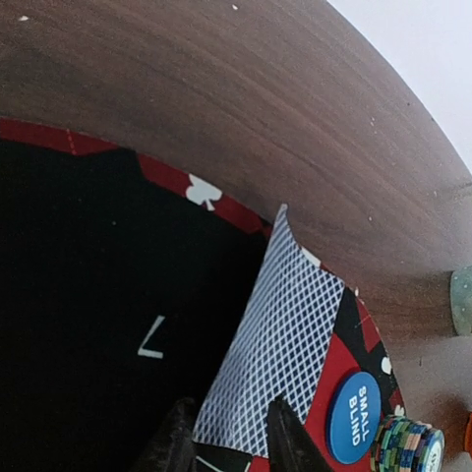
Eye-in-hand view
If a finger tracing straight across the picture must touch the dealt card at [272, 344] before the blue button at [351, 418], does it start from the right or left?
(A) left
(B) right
A
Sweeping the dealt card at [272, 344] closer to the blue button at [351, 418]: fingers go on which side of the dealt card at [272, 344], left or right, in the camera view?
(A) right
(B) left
B
